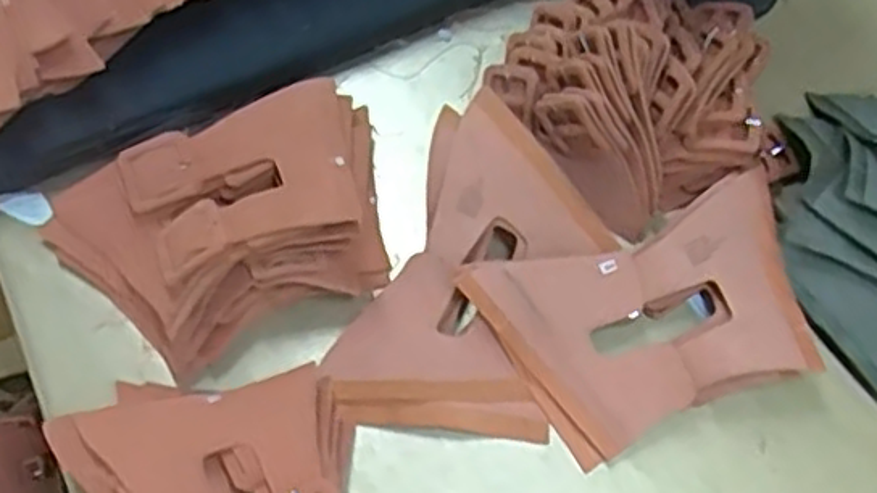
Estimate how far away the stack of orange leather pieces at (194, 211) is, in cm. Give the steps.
Endpoints: (58, 257), (367, 111)
Real size: about 23.7 cm
Apparent size = sqrt((367 - 58)^2 + (257 - 111)^2) = 342 px
Focal length: about 940 px
Distance from the camera = focal length * real size / apparent size = 940 * 23.7 / 342 = 65.1 cm
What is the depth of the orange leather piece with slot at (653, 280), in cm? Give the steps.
Endpoints: (455, 285), (767, 178)
Real size: about 22.0 cm
Apparent size = sqrt((767 - 455)^2 + (285 - 178)^2) = 330 px
Distance from the camera = focal length * real size / apparent size = 940 * 22.0 / 330 = 62.7 cm
